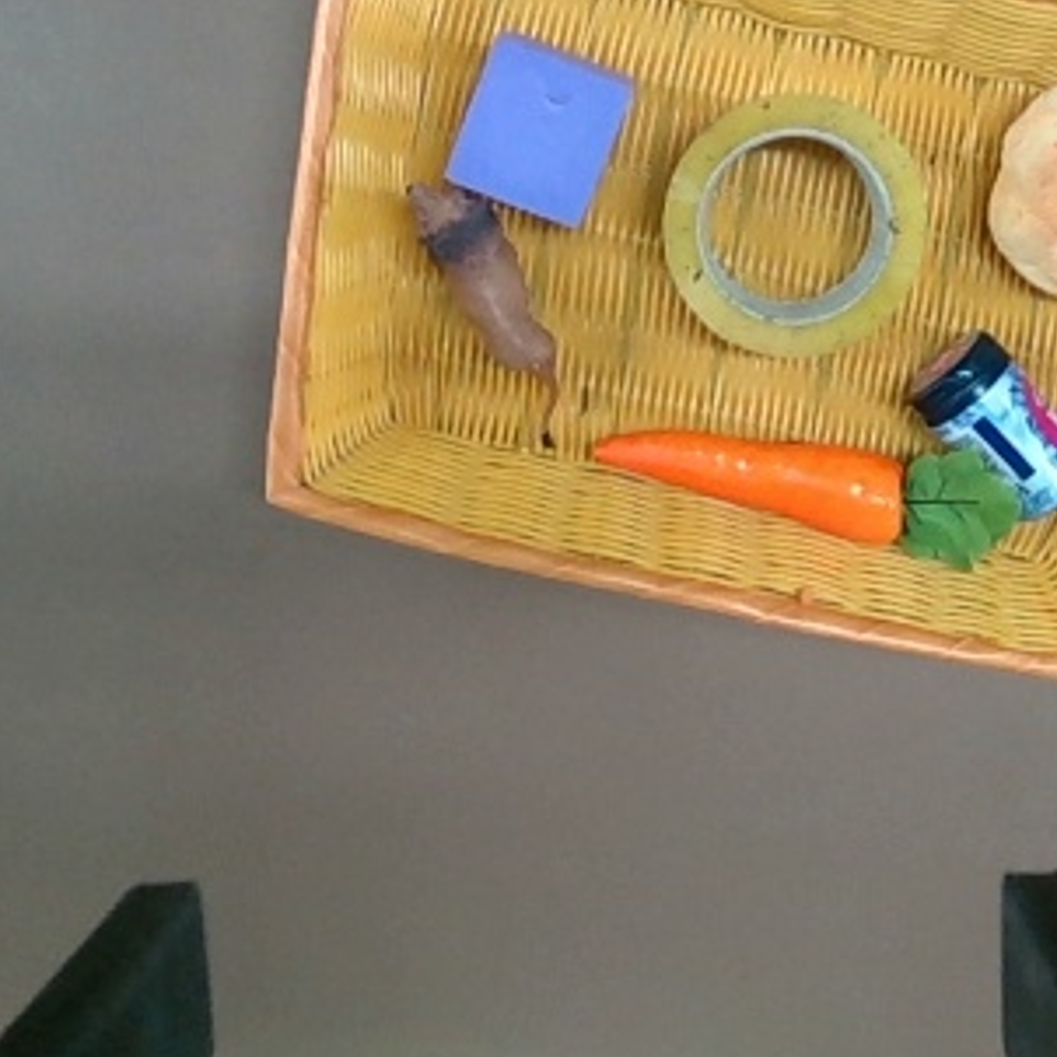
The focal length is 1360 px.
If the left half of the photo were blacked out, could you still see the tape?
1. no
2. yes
2
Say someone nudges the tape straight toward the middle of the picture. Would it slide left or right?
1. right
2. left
2
